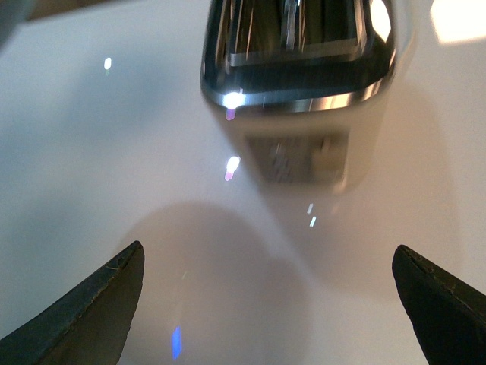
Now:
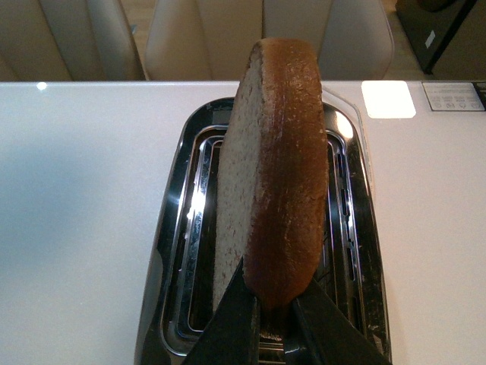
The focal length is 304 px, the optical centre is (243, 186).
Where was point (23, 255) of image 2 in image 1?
[117, 137]
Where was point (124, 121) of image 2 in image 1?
[181, 38]
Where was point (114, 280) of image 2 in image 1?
[184, 146]
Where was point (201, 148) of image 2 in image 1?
out of view
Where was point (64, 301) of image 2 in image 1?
[149, 163]
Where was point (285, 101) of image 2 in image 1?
out of view
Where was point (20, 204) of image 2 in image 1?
[110, 106]
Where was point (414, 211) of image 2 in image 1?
[449, 67]
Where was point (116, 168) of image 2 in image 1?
[178, 72]
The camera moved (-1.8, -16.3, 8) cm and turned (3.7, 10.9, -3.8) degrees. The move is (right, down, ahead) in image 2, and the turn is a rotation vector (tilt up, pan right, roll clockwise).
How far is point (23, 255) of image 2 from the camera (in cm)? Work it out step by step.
In image 1: (117, 137)
Lens distortion: small
Corrected for the turn = (117, 137) rotated by (-3.7, -10.9, 3.8) degrees = (48, 142)
Parallax in y = 142 - 255 = -113 px
Pixels from centre = 142 - 186 = -44 px
Depth = (focal length * move down - pixels from centre * move ahead) / parallax = (304 * (-16.3) - (-44) * 8) / (-113) = (-4955.2 - (-352)) / (-113) = -4603.2 / (-113) = 40.7 cm
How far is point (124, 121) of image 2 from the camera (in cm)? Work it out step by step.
In image 1: (181, 38)
Lens distortion: small
Corrected for the turn = (181, 38) rotated by (-3.7, -10.9, 3.8) degrees = (130, 48)
Parallax in y = 48 - 121 = -73 px
Pixels from centre = 48 - 186 = -138 px
Depth = (focal length * move down - pixels from centre * move ahead) / parallax = (304 * (-16.3) - (-138) * 8) / (-73) = (-4955.2 - (-1104)) / (-73) = -3851.2 / (-73) = 52.8 cm
